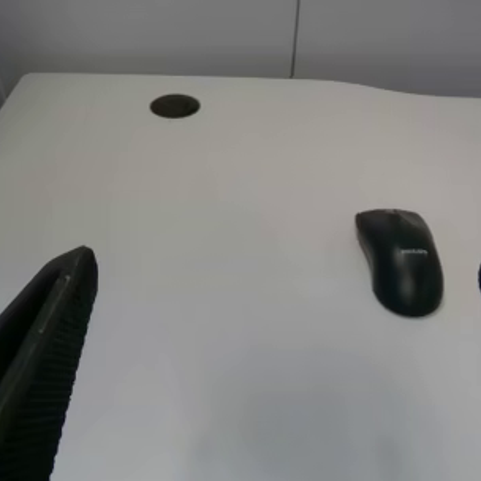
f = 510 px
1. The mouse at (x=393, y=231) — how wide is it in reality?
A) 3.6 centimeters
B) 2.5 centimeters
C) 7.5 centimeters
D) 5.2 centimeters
D) 5.2 centimeters
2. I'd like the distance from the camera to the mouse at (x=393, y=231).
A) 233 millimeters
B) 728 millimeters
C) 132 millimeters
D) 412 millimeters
D) 412 millimeters
